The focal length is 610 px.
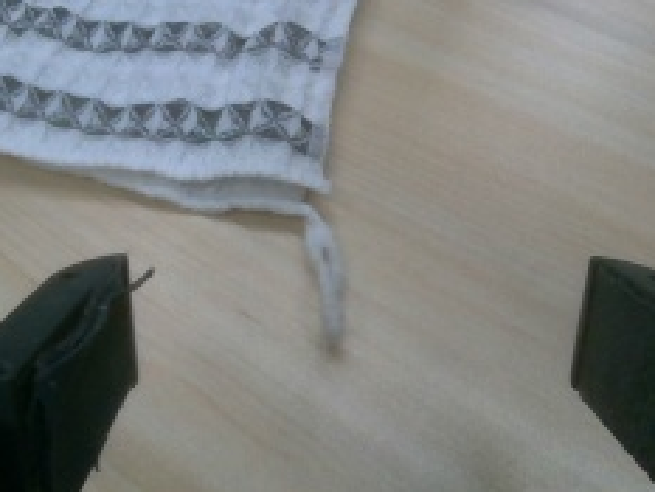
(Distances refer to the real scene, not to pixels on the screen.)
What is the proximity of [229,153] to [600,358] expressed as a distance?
0.330ft

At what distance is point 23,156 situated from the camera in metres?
0.16

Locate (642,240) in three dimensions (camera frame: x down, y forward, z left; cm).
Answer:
(-0.1, 15.2, -7.6)

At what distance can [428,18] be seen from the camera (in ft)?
0.64

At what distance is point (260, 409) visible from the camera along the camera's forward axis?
5.13 inches

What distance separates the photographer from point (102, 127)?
16.8cm

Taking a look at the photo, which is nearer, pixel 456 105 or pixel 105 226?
pixel 105 226

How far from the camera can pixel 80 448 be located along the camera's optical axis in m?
0.07

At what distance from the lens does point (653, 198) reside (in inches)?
6.24

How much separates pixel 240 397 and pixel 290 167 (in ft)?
0.19

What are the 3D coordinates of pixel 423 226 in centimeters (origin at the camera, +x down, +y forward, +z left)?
(-0.5, 15.5, -2.4)

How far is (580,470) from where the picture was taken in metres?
0.12

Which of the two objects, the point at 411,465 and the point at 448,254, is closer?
the point at 411,465

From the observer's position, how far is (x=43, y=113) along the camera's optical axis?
0.17m

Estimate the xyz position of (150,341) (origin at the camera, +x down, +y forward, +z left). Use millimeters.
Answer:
(22, 139, 41)

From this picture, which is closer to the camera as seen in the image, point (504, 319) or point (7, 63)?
point (504, 319)

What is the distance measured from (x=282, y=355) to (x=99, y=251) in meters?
0.06

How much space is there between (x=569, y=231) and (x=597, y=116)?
0.135ft

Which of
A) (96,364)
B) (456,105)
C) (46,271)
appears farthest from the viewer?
(456,105)

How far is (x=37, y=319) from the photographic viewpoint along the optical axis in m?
0.07

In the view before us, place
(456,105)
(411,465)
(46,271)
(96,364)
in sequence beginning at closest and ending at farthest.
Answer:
(96,364) < (411,465) < (46,271) < (456,105)

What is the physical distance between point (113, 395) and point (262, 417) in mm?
50

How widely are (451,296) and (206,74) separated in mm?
93
